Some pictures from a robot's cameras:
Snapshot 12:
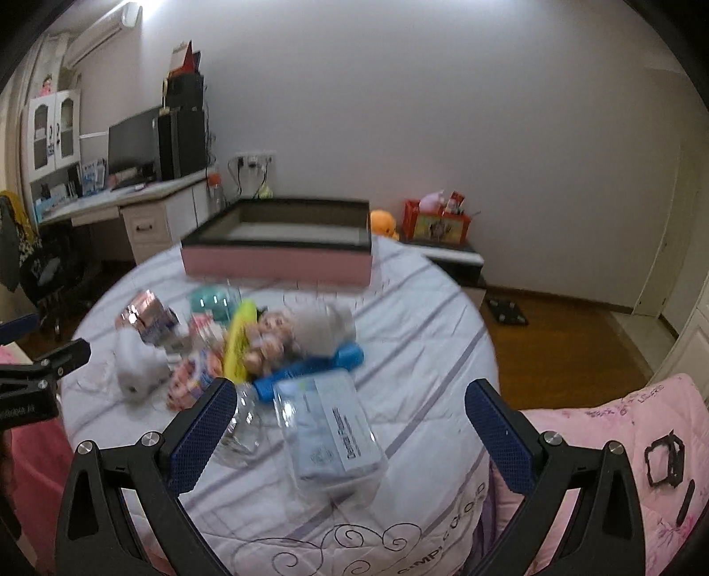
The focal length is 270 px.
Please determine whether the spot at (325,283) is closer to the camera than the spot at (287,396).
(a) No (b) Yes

(a)

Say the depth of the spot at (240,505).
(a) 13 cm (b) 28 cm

(a)

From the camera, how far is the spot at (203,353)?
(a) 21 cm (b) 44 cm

(a)

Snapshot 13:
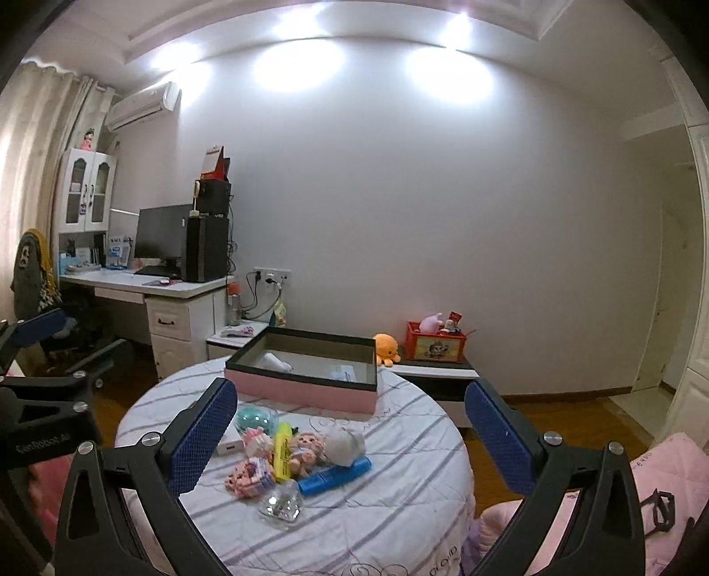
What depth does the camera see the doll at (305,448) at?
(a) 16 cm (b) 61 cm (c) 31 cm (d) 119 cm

(c)

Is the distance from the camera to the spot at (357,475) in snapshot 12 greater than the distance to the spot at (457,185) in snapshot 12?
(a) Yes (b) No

(b)

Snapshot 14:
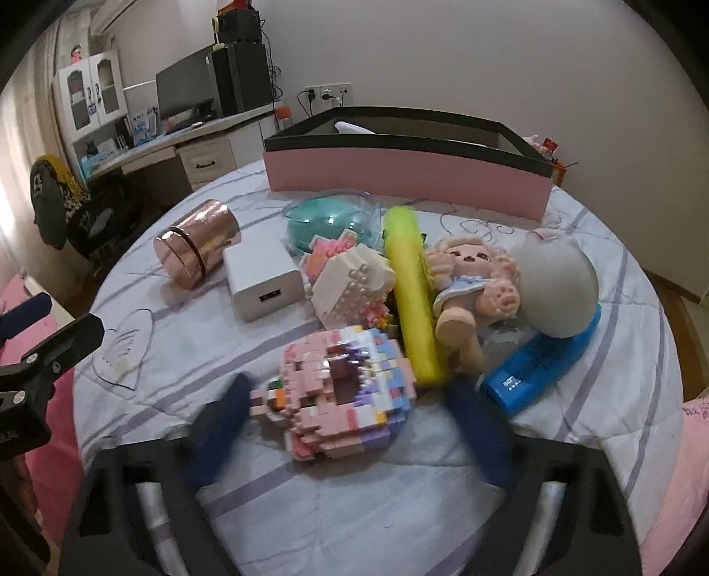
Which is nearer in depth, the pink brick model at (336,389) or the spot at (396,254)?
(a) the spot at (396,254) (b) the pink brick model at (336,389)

(b)

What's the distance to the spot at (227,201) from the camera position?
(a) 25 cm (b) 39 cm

(a)

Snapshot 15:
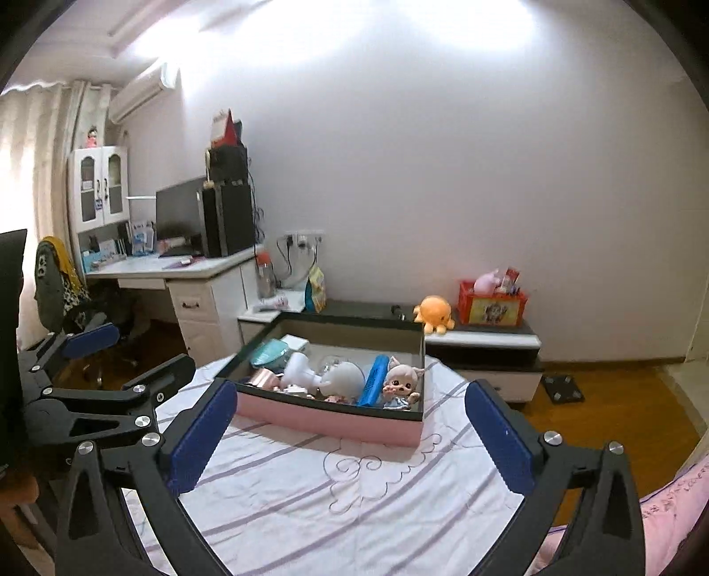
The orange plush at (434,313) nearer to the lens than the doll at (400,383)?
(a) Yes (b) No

(b)

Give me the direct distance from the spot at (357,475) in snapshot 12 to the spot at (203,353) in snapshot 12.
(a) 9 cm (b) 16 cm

(b)

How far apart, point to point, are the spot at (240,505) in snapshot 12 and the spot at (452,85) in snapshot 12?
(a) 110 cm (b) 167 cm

(b)

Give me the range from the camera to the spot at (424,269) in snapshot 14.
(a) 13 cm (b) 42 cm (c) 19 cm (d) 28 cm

(a)

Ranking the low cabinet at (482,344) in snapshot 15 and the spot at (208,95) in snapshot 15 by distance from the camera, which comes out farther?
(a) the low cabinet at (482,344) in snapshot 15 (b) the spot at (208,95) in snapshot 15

(b)

